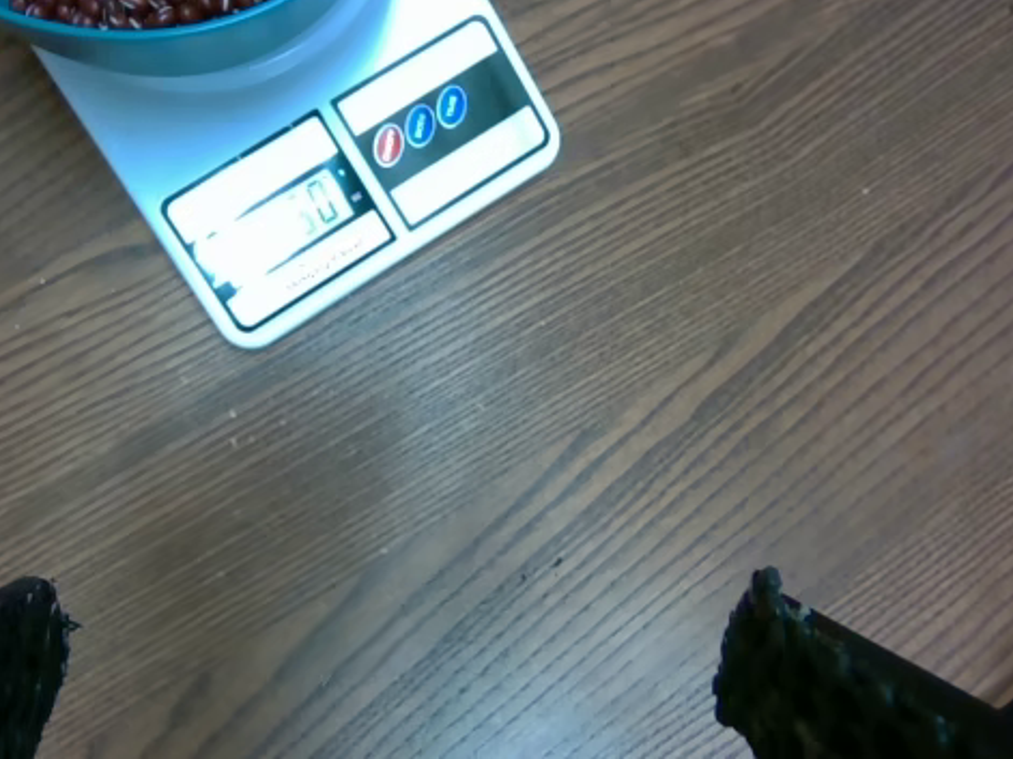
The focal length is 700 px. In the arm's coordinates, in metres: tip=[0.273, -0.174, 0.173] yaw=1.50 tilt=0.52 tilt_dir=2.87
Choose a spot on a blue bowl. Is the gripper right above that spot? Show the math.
Blue bowl: at (205, 48)
Going straight down, the gripper lands at: (351, 481)
Error right in the picture ~ -0.047 m
Error up in the picture ~ 0.133 m
Picture right, in the arm's axes = (cos(yaw), sin(yaw)) = (cos(1.50), sin(1.50)) = (0.071, 0.997)
Picture up, in the arm's axes = (-sin(yaw), cos(yaw)) = (-0.997, 0.071)
Move = error right * picture right + error up * picture up = -0.047 * (0.071, 0.997) + 0.133 * (-0.997, 0.071) = (-0.136, -0.037) m
Goal = tip + move = (0.273, -0.174) + (-0.136, -0.037) = (0.137, -0.211) m
Length of the move = sqrt((-0.136)**2 + (-0.037)**2) = 0.141 m
Lined up (within 0.02 m)? 0.141 >= 0.02, so no
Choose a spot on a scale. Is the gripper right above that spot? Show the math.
Scale: at (302, 160)
Going straight down, the gripper lands at: (351, 481)
Error right in the picture ~ -0.021 m
Error up in the picture ~ 0.120 m
Picture right, in the arm's axes = (cos(yaw), sin(yaw)) = (cos(1.50), sin(1.50)) = (0.071, 0.997)
Picture up, in the arm's axes = (-sin(yaw), cos(yaw)) = (-0.997, 0.071)
Move = error right * picture right + error up * picture up = -0.021 * (0.071, 0.997) + 0.120 * (-0.997, 0.071) = (-0.121, -0.012) m
Goal = tip + move = (0.273, -0.174) + (-0.121, -0.012) = (0.152, -0.186) m
Length of the move = sqrt((-0.121)**2 + (-0.012)**2) = 0.122 m
Lined up (within 0.02 m)? 0.122 >= 0.02, so no
